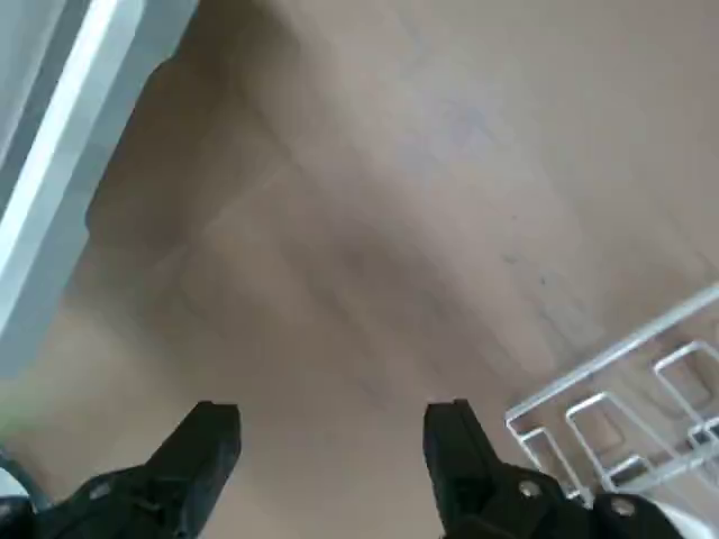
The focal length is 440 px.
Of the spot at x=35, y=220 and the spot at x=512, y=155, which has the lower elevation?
spot at x=512, y=155

